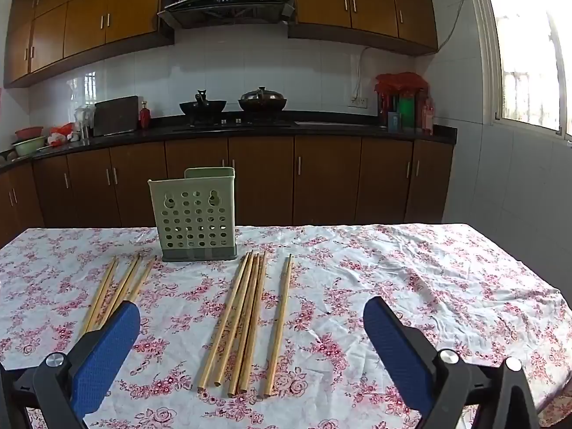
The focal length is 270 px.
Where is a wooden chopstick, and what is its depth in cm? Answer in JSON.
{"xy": [203, 380], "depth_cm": 22.4}
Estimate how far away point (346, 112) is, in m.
1.89
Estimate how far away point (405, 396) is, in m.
0.06
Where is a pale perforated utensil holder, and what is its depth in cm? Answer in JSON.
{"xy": [193, 209], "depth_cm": 40.1}
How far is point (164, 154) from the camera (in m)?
1.47
